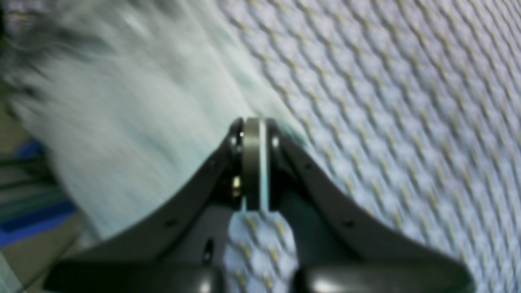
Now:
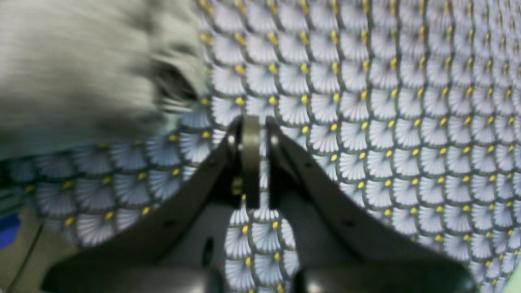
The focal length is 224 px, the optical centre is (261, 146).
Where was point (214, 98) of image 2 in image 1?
hidden
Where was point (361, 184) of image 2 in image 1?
hidden
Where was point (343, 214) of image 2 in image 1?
on the gripper
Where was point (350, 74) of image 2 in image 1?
[423, 179]
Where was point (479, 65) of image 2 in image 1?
out of view
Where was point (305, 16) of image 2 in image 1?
[397, 120]
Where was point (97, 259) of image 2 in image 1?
on the gripper
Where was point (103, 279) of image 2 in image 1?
on the gripper
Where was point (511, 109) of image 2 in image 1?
out of view
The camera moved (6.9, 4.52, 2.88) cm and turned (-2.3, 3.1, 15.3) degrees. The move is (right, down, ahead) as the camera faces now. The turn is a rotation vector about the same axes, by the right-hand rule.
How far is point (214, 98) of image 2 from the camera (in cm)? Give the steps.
In image 1: hidden, so can't triangulate
Depth by eye ≈ 18.4 cm
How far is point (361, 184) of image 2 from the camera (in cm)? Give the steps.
In image 1: hidden, so can't triangulate
Depth by eye ≈ 20.4 cm
